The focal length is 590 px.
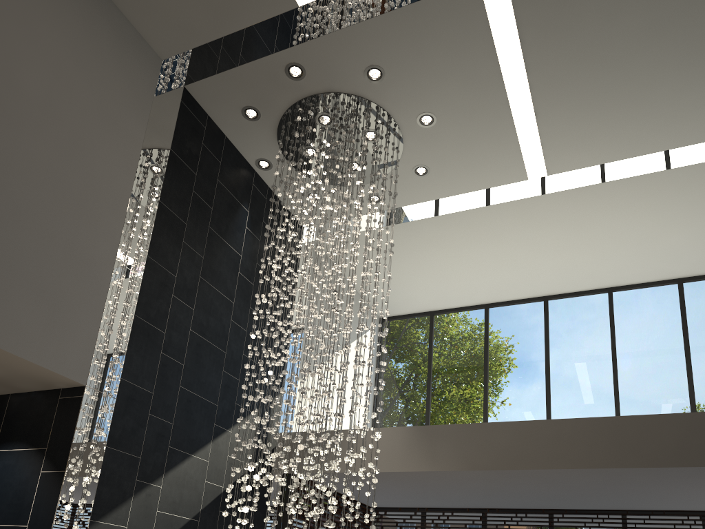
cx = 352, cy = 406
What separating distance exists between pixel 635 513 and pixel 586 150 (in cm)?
427

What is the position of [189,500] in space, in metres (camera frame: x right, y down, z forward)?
(-1.46, 0.84, 5.33)

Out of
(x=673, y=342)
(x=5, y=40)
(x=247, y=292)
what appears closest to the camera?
(x=5, y=40)

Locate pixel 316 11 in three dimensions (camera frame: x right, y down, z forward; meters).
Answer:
(-0.29, -3.19, 4.79)

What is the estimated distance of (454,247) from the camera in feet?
25.4

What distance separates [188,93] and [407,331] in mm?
4923

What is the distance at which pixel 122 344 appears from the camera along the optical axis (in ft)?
15.5

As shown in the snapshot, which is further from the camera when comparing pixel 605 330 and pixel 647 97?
pixel 605 330

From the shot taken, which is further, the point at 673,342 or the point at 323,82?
the point at 673,342

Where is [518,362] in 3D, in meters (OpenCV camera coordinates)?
(2.41, -0.64, 8.60)

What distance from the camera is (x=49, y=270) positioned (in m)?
4.16

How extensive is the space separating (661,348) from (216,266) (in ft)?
19.0

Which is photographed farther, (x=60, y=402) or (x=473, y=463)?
(x=473, y=463)

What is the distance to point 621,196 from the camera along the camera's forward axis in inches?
259

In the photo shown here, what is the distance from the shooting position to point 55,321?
418 centimetres

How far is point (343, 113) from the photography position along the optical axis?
5.77 meters

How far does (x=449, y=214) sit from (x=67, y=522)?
5.33 meters

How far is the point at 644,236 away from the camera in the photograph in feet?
23.6

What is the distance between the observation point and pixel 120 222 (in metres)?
4.79

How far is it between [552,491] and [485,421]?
2033mm

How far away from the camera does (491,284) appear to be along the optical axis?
8.56 m

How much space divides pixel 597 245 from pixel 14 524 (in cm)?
698

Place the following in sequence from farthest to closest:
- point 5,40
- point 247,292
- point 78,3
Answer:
point 247,292 > point 78,3 > point 5,40
